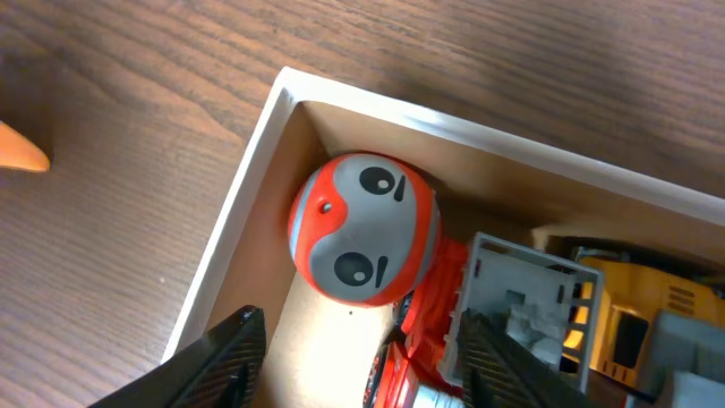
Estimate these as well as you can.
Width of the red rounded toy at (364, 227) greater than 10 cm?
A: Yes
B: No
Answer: B
